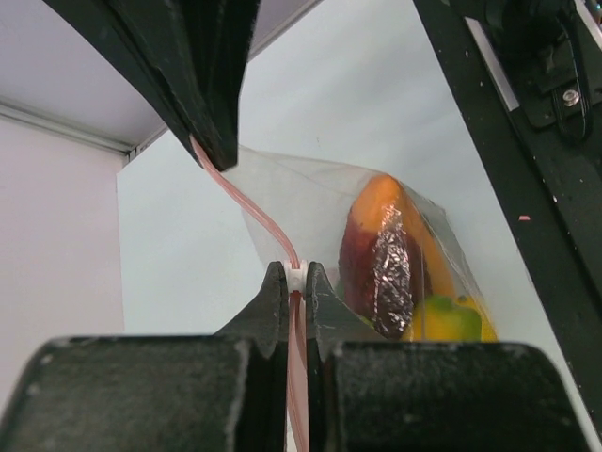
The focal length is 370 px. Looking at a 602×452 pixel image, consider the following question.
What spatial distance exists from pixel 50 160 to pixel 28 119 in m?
0.085

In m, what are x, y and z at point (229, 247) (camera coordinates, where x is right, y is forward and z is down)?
(-0.118, 0.579, 0.029)

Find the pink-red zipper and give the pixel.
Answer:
(268, 222)

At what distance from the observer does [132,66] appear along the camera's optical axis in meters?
0.118

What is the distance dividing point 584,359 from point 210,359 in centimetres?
37.9

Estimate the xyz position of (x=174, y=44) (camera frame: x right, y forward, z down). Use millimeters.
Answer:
(-39, 111, -56)

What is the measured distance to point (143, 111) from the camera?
0.781 metres

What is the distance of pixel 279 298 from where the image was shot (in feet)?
0.339

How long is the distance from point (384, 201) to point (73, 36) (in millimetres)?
634

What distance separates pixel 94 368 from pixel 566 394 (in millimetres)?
42

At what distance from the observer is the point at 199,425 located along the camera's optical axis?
30mm

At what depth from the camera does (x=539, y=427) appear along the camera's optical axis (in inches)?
1.17

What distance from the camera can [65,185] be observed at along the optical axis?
734 mm

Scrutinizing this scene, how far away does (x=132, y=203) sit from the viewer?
0.770 meters

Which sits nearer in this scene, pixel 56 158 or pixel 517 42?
pixel 517 42

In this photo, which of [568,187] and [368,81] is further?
[368,81]

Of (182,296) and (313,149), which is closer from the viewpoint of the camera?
(313,149)

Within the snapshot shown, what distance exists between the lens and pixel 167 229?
682 millimetres
